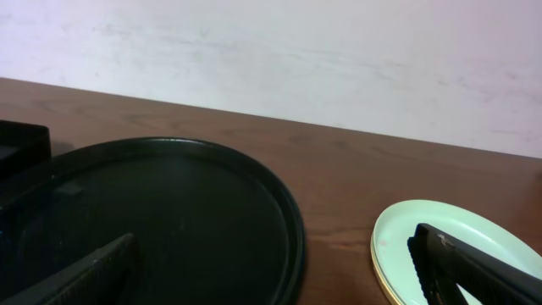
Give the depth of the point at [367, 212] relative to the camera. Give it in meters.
Estimated at 0.38 meters.
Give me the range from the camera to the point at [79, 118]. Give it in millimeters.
Roughly 515 millimeters from the viewpoint.
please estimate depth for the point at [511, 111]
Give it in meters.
Maybe 0.55 meters.
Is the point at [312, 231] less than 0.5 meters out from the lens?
Yes
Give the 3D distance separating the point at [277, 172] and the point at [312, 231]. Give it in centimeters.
Roughly 13 centimeters.
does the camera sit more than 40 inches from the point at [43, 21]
No
